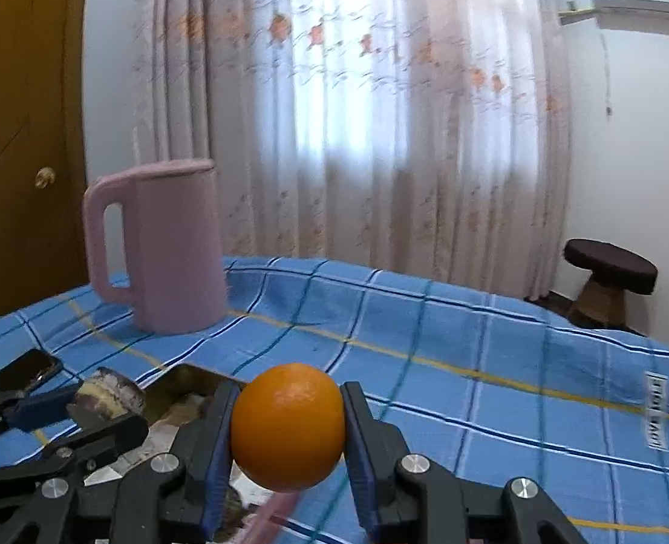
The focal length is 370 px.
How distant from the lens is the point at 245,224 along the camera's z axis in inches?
43.49

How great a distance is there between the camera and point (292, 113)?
1058mm

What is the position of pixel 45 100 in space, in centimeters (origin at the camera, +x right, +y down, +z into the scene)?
(-79.9, -51.8, 73.9)

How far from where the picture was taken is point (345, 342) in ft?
1.41

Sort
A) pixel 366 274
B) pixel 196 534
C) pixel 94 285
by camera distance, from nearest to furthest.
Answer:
1. pixel 196 534
2. pixel 94 285
3. pixel 366 274

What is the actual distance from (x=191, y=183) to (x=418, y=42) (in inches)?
48.91

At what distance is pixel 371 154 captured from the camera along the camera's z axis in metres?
1.29

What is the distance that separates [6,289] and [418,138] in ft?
4.98

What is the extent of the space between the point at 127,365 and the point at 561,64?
8.678 feet

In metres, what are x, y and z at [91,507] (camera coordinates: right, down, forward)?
(-0.051, 0.051, 0.055)

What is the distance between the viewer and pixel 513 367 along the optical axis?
1.188ft

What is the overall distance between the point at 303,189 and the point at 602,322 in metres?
1.60

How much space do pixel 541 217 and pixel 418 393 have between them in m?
2.09

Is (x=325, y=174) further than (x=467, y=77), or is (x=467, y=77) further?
(x=467, y=77)

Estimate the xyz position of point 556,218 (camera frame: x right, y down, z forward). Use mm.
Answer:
(1452, -364, 2085)

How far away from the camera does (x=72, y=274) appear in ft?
3.08

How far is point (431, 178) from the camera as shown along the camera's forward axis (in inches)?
54.73

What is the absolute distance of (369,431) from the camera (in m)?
0.09

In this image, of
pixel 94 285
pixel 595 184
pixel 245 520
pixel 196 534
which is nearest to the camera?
pixel 196 534

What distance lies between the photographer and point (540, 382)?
1.129 ft

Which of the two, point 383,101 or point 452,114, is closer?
point 383,101

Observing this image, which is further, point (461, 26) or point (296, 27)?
point (461, 26)

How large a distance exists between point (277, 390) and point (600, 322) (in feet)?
6.67
